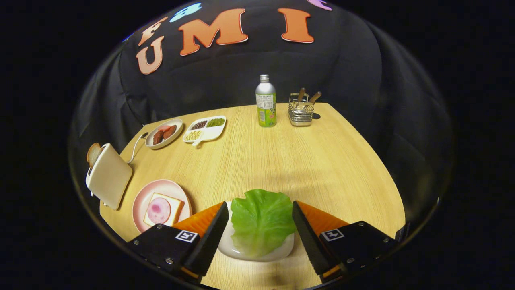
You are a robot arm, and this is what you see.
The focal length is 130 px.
The real width of the green-labelled bottle located at (x=266, y=102) is roughly 6.0 cm.
